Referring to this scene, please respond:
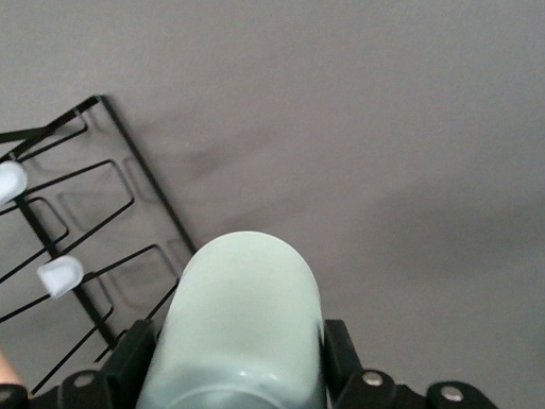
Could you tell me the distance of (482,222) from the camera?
362 millimetres

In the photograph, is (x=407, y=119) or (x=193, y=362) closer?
(x=193, y=362)

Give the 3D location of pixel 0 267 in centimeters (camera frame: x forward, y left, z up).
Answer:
(40.9, 27.9, -6.4)

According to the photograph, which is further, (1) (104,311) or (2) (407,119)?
(1) (104,311)

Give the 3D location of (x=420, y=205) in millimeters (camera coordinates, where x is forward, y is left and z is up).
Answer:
(362, -128, -1)

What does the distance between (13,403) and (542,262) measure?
40.3 centimetres

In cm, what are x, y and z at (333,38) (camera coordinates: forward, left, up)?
(33.3, -4.9, 13.5)

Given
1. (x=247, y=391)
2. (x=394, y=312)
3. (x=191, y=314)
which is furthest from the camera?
(x=394, y=312)

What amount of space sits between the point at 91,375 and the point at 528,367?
415 mm

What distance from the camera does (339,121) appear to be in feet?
1.15

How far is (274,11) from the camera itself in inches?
13.01

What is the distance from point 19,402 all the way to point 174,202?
11.05 inches

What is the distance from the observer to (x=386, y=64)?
1.100 feet

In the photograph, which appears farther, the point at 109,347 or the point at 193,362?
the point at 109,347

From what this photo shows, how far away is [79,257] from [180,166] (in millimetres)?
142

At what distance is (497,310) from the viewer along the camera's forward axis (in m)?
0.38

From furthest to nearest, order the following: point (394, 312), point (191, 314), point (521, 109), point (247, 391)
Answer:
point (394, 312) → point (521, 109) → point (191, 314) → point (247, 391)

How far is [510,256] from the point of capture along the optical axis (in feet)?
1.21

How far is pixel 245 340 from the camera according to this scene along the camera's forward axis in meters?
0.13

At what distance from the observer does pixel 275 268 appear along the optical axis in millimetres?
174

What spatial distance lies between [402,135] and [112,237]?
282mm

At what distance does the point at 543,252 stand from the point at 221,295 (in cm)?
33.3

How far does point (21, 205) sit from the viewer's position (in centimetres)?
38.8
